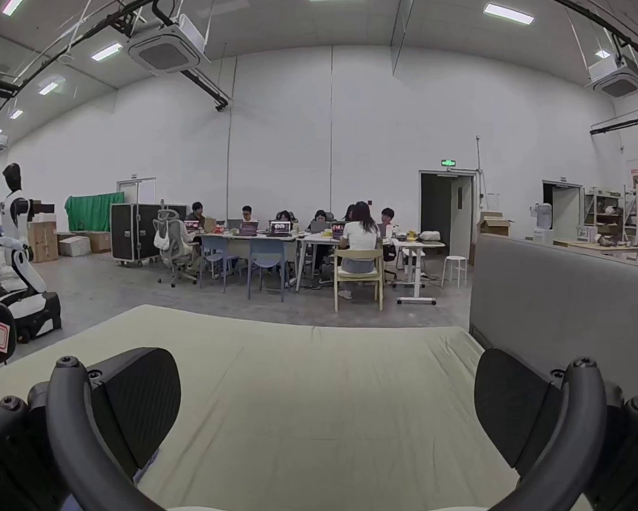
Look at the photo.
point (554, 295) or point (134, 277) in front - Point (554, 295).
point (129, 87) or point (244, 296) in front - Point (244, 296).
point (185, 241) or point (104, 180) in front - Point (185, 241).
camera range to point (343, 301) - 3.32 m.
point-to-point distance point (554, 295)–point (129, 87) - 10.41 m.
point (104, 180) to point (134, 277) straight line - 5.37 m.
